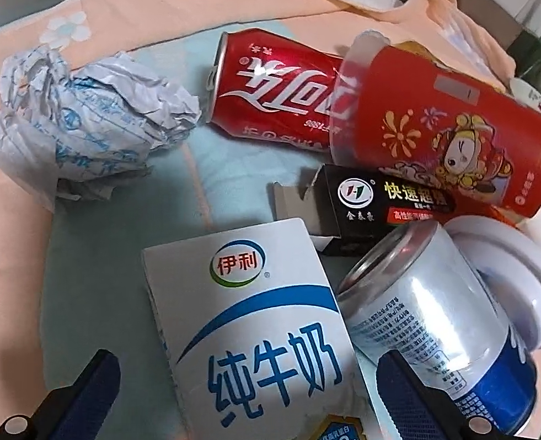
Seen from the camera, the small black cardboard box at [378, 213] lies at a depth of 7.1 inches.
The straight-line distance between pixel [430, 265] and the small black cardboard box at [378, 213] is 2.7 inches.
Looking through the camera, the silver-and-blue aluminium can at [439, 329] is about 4.3 inches away.
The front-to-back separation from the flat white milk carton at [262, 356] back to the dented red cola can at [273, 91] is 2.3 inches.
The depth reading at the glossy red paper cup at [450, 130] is 5.5 inches.
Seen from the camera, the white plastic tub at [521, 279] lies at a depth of 4.8 inches.
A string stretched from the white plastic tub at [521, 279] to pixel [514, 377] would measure 1.7 inches.
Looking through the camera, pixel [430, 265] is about 4.5 inches away.
